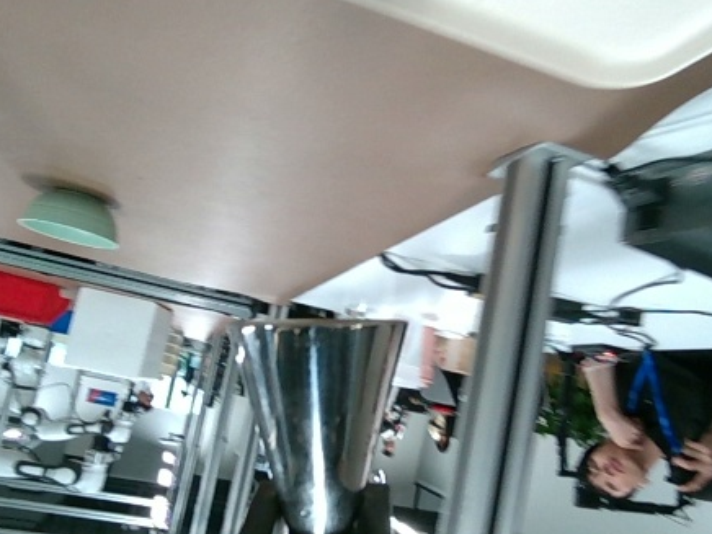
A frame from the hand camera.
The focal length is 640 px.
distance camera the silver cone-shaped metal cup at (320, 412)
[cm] About 12.9 cm from the camera.
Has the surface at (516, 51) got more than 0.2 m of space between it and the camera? yes
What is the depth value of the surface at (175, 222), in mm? Maybe 976 mm.
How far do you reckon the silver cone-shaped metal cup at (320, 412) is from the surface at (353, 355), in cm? ~1.4 cm
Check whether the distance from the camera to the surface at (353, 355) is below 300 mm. yes
